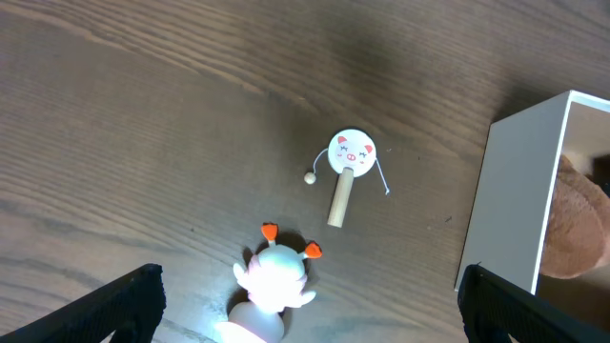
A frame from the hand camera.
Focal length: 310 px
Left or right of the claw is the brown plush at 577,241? Right.
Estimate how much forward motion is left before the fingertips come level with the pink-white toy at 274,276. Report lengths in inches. About 5.1 inches.
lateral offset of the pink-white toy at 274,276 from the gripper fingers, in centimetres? Left by 2.9 centimetres.
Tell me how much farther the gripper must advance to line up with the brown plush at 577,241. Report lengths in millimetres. About 134 millimetres.
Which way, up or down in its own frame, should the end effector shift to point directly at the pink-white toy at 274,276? Down.
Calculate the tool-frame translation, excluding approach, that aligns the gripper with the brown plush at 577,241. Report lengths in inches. Right by 8.9 inches / down by 3.6 inches.
